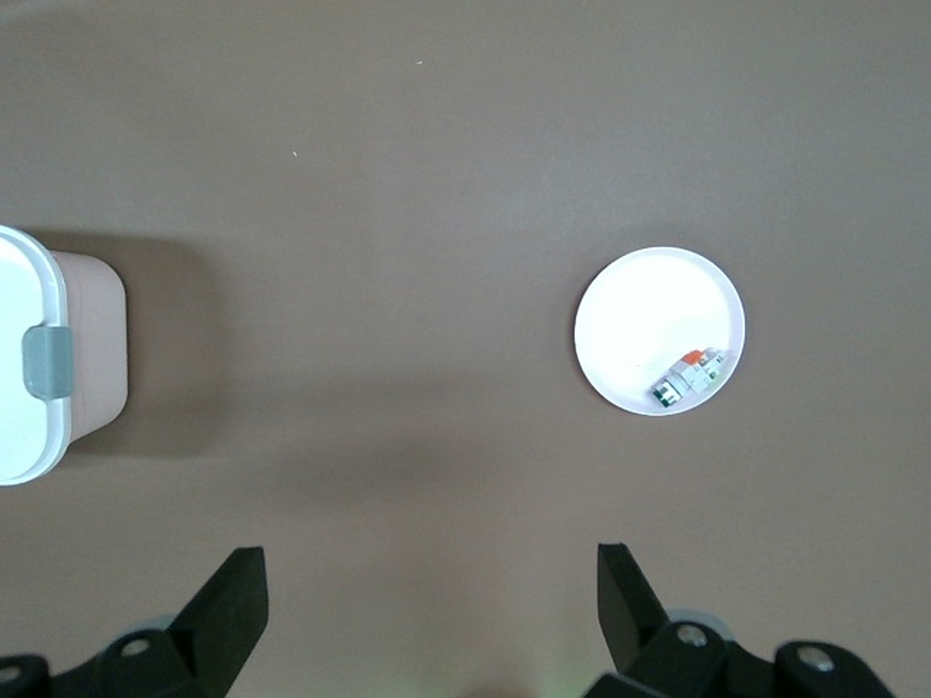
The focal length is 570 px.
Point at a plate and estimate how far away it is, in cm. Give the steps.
Position in the image: (661, 304)
Opposite edges: (575, 331), (744, 331)
Size in pixels = 744 - 575 = 169 px
Physical size ≈ 18.5 cm
Depth = focal length × physical size / size in pixels = 570 × 18.5 / 169 = 62.4 cm
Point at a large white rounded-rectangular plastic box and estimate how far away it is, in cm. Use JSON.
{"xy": [63, 298], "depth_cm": 49.8}
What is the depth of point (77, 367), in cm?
53.2
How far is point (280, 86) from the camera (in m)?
0.610
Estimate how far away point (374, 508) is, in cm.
66.5
